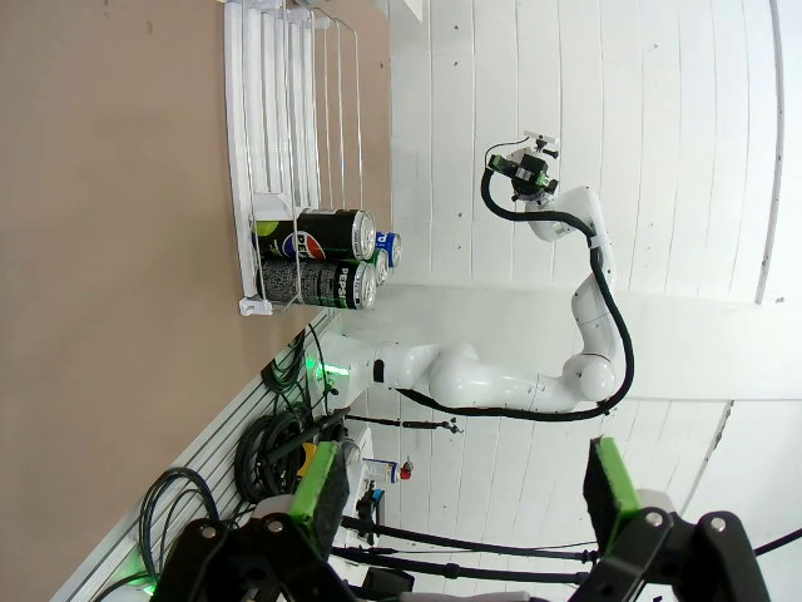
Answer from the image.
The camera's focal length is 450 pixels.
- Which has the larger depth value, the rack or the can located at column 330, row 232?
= rack
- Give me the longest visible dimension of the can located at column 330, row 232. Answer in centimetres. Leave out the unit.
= 13.5
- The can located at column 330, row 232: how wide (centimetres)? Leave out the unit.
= 5.4
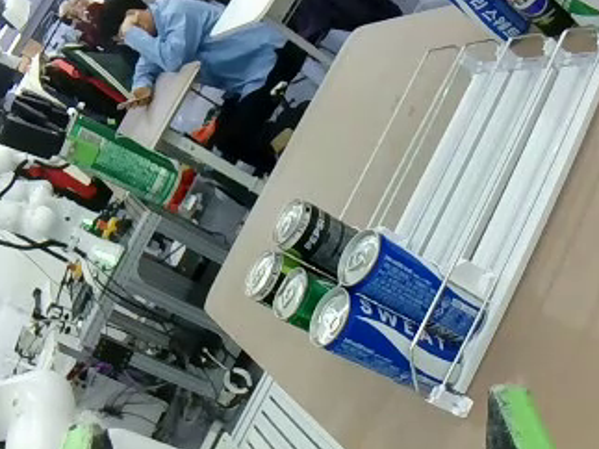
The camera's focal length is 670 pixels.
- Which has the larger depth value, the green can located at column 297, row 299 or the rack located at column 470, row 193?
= rack
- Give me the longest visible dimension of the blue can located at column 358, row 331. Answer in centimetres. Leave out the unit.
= 12.6
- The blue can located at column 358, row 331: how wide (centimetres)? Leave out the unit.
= 5.2
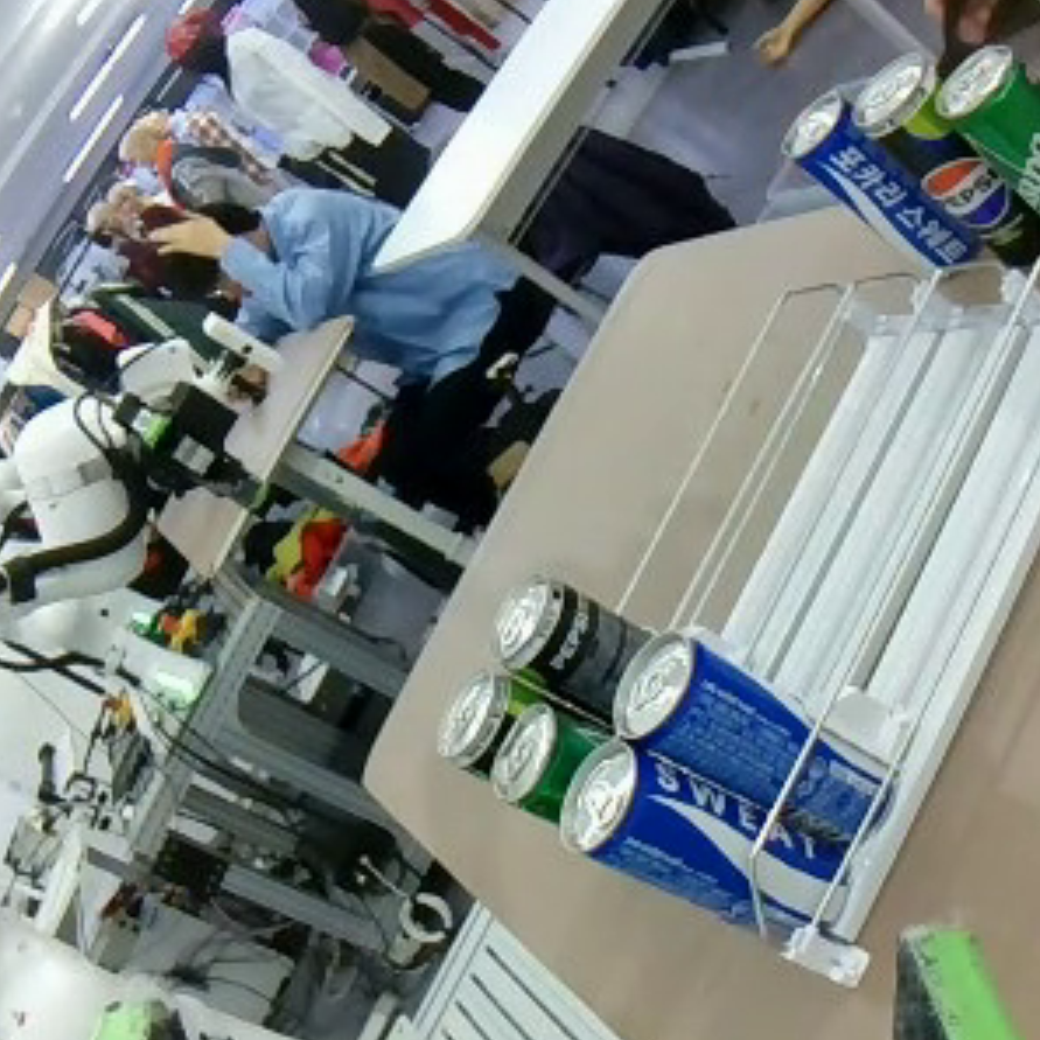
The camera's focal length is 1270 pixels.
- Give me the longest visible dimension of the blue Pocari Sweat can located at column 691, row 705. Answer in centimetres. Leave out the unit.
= 12.9
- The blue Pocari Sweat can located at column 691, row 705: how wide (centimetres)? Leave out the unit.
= 4.6
